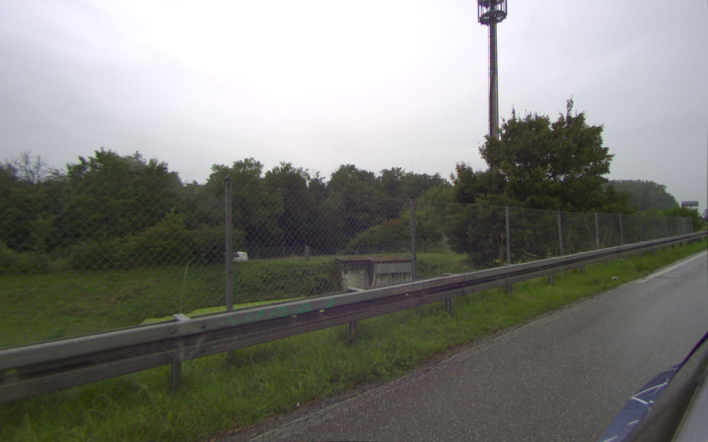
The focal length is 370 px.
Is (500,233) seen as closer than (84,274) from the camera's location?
Yes

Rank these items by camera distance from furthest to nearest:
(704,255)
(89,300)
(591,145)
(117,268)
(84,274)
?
1. (117,268)
2. (84,274)
3. (89,300)
4. (591,145)
5. (704,255)

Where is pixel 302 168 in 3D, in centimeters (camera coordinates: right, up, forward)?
(-999, 1006, 7846)

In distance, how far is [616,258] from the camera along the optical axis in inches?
469

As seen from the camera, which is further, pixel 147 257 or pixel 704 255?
pixel 147 257

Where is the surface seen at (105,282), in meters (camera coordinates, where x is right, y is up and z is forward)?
(-21.64, -5.64, 32.44)

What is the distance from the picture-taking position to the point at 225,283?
36722 mm

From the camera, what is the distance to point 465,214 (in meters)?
16.7

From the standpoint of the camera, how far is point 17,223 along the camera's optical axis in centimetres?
4428

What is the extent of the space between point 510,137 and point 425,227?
36.2 metres

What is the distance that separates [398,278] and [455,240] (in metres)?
23.6

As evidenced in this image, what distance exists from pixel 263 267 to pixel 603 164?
32.4 metres

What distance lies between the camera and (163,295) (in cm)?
3303

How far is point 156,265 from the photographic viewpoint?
3727 cm

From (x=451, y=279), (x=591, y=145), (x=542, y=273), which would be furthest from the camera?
(x=451, y=279)

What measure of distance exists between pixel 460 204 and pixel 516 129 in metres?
4.29

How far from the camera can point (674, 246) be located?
17090 mm

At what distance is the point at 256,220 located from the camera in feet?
195

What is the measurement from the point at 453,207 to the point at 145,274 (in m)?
30.4

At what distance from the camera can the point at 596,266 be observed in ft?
34.5

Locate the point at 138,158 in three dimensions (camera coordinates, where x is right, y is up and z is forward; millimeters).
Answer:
(-36716, 9758, 63592)

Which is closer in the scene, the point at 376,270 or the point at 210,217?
the point at 376,270

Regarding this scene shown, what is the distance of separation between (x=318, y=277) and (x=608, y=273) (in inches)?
1291
